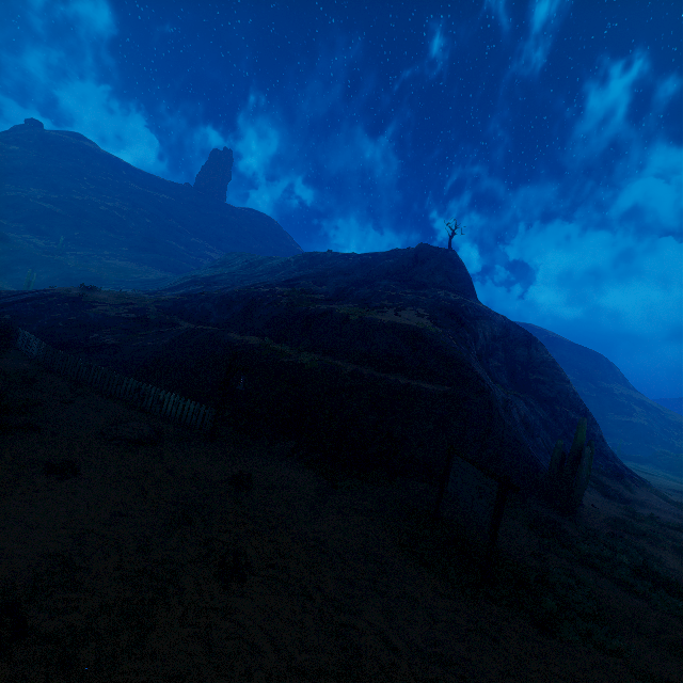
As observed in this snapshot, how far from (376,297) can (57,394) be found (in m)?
21.8

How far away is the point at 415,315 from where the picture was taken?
2453cm

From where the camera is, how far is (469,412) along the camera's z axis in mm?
15586

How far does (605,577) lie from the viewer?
9.23 m

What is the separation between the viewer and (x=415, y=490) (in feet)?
39.4

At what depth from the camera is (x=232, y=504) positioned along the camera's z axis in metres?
7.79

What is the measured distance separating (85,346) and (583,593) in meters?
24.6

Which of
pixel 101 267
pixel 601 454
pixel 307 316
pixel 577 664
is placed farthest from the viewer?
pixel 101 267

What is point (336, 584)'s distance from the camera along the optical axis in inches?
236

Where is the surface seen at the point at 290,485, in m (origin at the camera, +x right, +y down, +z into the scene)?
(-1.43, 4.04, 9.61)

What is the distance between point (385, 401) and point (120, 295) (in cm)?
2800

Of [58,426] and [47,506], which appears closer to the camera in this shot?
[47,506]

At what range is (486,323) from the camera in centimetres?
3031

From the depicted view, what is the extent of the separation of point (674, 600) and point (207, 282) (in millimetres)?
51416

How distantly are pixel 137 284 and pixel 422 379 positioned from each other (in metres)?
67.9

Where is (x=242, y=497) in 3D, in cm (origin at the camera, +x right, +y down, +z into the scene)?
(-239, 378, 827)

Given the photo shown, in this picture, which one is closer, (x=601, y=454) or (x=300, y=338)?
(x=300, y=338)

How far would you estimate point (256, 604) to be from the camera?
16.5 ft

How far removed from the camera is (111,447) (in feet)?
30.2

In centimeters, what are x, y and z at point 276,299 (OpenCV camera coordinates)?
(-507, -331, 2680)

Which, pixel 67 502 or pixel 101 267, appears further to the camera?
pixel 101 267

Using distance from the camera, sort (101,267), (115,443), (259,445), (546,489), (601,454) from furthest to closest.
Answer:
(101,267), (601,454), (546,489), (259,445), (115,443)

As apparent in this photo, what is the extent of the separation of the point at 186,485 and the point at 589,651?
8567 mm
